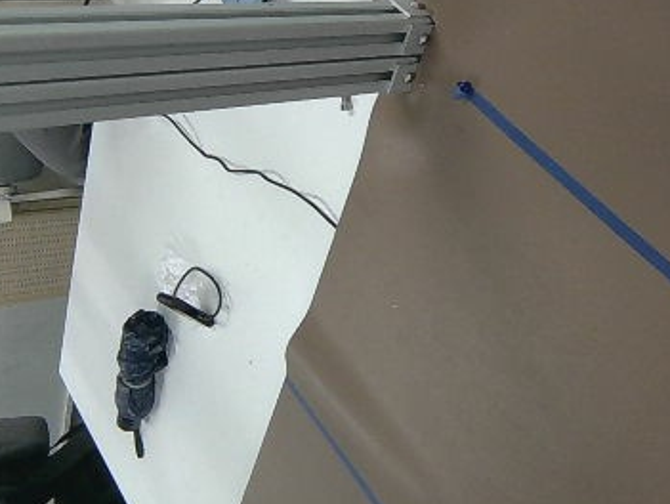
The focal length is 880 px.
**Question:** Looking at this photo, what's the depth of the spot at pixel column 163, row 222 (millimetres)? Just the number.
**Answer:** 1320

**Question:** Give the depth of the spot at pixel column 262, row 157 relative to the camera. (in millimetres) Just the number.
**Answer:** 1069

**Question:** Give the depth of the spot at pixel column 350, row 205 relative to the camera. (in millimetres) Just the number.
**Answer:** 767

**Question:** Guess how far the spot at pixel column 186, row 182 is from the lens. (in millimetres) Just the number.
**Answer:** 1236

